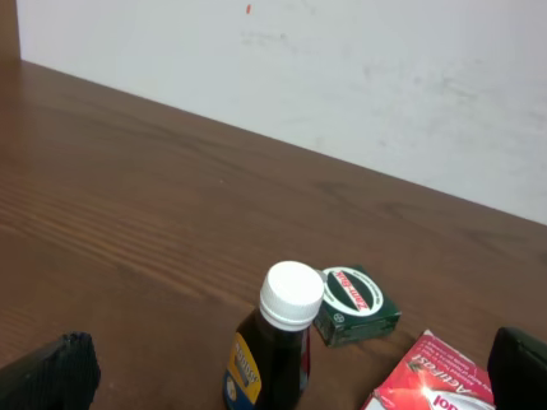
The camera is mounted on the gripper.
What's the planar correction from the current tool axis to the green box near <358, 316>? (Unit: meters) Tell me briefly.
Shift 0.058 meters to the right and 0.142 meters down.
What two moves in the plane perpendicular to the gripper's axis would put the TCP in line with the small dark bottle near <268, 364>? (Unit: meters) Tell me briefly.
You'd move 0.007 meters to the left and 0.091 meters down.
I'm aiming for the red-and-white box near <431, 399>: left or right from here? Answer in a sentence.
In the photo, the red-and-white box near <431, 399> is found to the right of the gripper.
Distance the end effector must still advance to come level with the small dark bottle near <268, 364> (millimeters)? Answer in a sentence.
Measured along the approach axis, the fingertips are short of the small dark bottle near <268, 364> by 81 millimeters.
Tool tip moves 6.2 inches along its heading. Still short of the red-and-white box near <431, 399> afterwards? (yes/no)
No
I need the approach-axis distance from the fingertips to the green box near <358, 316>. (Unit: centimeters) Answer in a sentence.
The gripper's remaining advance to be level with the green box near <358, 316> is 17.4 centimeters.
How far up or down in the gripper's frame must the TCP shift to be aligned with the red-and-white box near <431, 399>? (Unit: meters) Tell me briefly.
It's 0.148 meters down.
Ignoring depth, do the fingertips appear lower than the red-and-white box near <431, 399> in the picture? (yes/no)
No.
